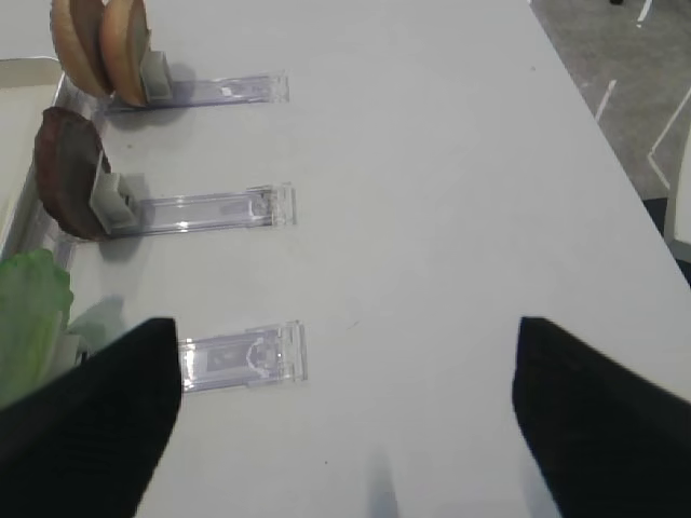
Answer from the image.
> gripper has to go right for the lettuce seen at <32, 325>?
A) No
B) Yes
A
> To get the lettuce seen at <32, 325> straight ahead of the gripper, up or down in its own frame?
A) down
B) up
A
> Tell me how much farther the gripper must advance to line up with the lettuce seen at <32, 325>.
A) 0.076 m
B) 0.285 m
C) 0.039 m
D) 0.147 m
D
